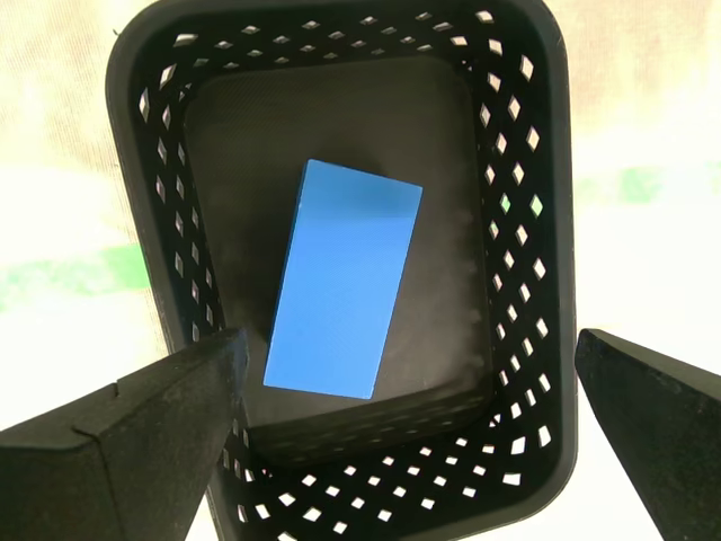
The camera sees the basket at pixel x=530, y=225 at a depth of 0.17 m.
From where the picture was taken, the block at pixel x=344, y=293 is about 0.15 m away.
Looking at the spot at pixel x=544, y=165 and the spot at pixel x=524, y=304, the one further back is the spot at pixel x=524, y=304.
